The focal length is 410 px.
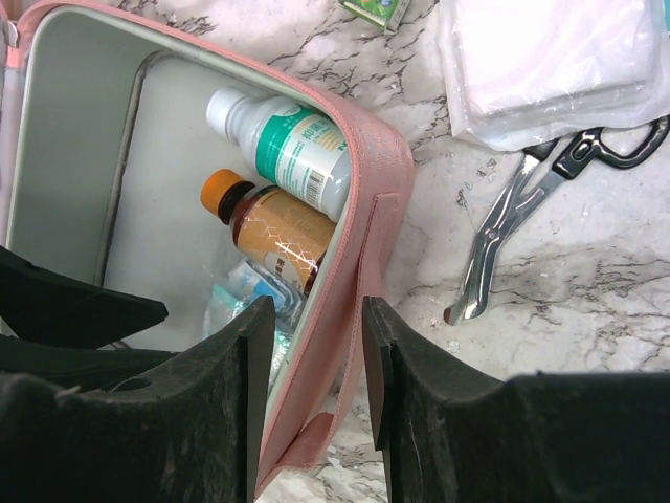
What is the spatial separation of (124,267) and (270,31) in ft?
0.689

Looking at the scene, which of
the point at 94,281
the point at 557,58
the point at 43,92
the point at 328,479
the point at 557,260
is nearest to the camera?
the point at 557,58

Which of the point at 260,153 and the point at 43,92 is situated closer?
the point at 260,153

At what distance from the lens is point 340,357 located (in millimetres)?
229

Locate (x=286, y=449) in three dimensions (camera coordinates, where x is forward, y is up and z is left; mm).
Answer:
(226, -108, 28)

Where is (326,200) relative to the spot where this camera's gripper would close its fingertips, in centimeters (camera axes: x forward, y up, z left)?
(5.3, 4.4, -0.2)

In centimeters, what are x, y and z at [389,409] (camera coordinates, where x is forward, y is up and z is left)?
(8.5, -3.2, -1.1)

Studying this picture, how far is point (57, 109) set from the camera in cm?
25.3

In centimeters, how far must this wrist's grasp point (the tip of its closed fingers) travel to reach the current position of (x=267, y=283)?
10.8

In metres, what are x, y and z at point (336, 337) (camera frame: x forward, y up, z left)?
(0.203, -0.041, 0.000)

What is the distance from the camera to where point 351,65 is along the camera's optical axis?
24.0 cm

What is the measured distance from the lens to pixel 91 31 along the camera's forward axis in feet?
0.775

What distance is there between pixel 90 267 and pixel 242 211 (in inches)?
7.19

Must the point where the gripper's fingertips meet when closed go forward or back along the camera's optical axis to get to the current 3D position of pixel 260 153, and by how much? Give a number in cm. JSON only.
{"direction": "forward", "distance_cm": 6.3}

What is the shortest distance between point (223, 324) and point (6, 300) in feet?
0.388

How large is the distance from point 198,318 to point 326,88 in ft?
0.600

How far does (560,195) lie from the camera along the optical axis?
0.205m

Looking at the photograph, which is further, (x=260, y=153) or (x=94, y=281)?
(x=94, y=281)

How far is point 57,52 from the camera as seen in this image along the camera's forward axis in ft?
0.782

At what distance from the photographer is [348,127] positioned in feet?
0.514

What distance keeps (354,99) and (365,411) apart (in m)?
0.194

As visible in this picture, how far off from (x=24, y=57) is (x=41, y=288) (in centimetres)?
13.2

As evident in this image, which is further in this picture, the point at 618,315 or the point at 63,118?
the point at 63,118

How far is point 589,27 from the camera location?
0.618ft

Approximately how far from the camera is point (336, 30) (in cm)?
24.0

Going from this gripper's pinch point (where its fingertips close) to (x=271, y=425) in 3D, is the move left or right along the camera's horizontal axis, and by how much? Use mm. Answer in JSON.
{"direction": "left", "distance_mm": 23}

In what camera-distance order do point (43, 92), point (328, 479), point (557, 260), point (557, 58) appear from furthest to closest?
point (328, 479) > point (43, 92) > point (557, 260) > point (557, 58)
